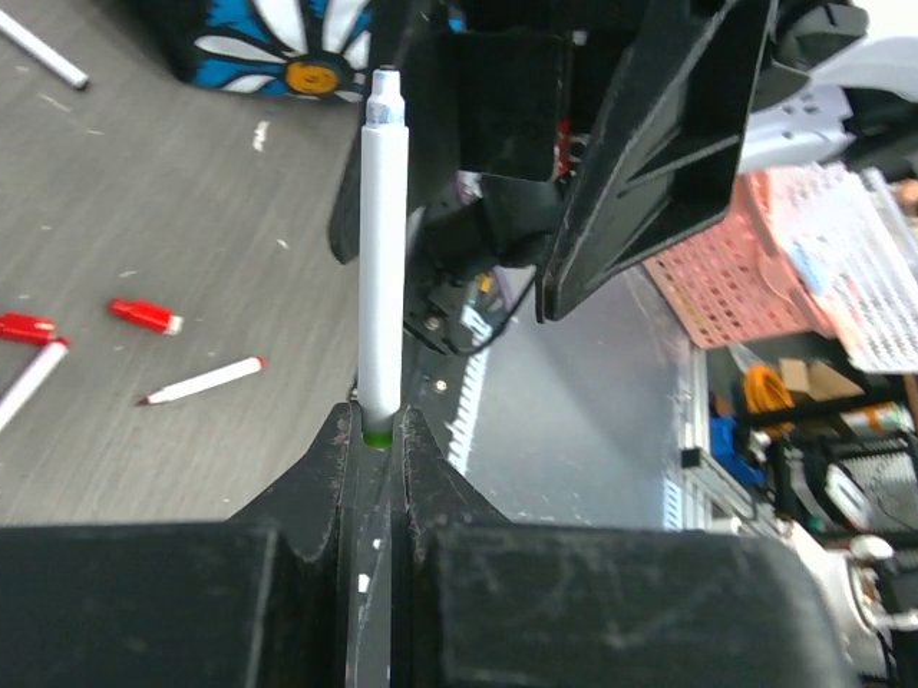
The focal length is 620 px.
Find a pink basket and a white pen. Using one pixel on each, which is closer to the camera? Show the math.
Pink basket: pixel (723, 275), depth ≈ 83.8 cm
White pen: pixel (39, 369), depth ≈ 32.0 cm
Depths: 32.0 < 83.8
Closer to the camera: white pen
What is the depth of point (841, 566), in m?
0.857
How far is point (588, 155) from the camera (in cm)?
15.1
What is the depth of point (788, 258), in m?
0.778
